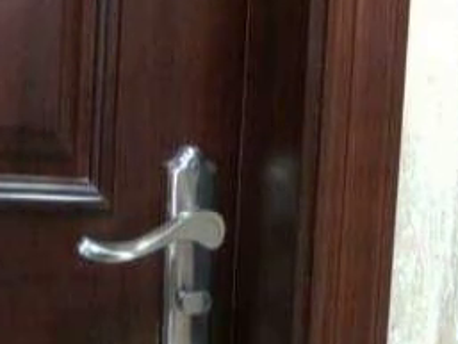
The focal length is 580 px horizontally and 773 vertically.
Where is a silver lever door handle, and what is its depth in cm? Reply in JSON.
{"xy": [196, 227], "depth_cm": 45.9}
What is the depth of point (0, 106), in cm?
43.8
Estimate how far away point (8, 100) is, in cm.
44.0
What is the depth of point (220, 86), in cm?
50.8
